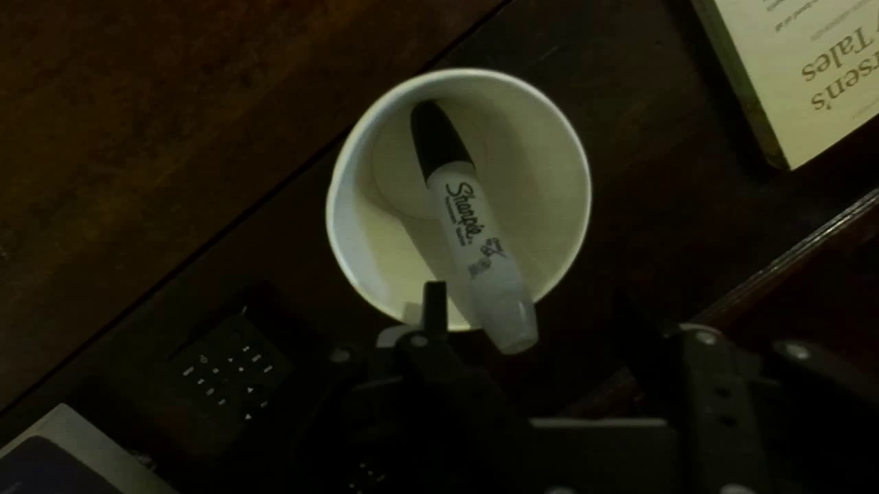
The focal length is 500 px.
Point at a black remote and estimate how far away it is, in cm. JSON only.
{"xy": [230, 370], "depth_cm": 26.5}
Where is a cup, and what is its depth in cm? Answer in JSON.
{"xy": [553, 168], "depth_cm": 19.9}
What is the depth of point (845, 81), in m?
0.262
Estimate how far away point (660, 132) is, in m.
0.284
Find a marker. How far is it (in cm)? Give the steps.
Position in the image: (474, 226)
Edges: (445, 238), (494, 217)
Apparent size = √((494 - 445)² + (238 - 217)²) = 53 px
Physical size ≈ 2.1 cm
Distance = focal length · physical size / apparent size = 500 · 2.1 / 53 = 19.8 cm
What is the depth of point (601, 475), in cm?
8.1
